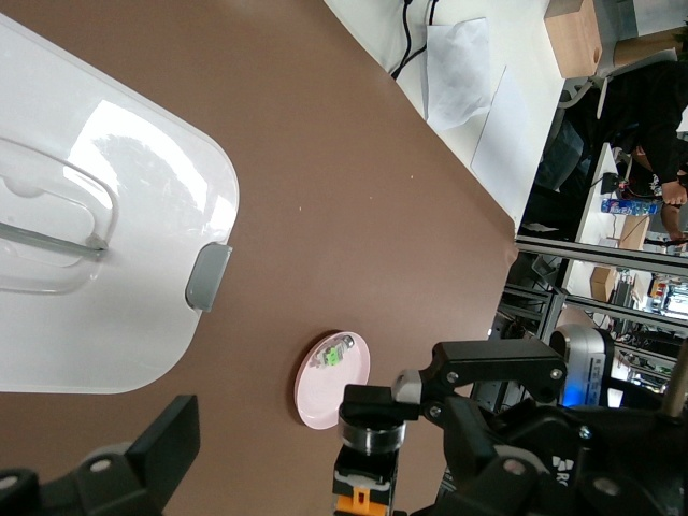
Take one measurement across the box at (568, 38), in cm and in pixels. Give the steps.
Physical size: about 13.7 cm
Edge pixels: (550, 42), (598, 32)
Apparent size = sqrt((598 - 550)^2 + (42 - 32)^2) = 49 px
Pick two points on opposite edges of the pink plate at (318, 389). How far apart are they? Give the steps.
Physical size: about 17.5 cm
Edge pixels: (301, 417), (360, 336)
Apparent size = sqrt((360 - 301)^2 + (417 - 336)^2) = 100 px
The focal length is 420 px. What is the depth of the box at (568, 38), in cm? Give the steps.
Distance from the camera = focal length * physical size / apparent size = 420 * 13.7 / 49 = 117.4 cm
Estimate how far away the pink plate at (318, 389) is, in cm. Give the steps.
Distance from the camera = focal length * physical size / apparent size = 420 * 17.5 / 100 = 73.5 cm
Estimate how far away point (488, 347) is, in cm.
30.0
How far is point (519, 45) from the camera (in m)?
1.076
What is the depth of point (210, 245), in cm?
37.9
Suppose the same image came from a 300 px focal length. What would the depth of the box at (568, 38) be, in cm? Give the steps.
Distance from the camera = focal length * physical size / apparent size = 300 * 13.7 / 49 = 83.9 cm
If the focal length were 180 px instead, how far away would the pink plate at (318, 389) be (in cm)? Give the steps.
Distance from the camera = focal length * physical size / apparent size = 180 * 17.5 / 100 = 31.5 cm
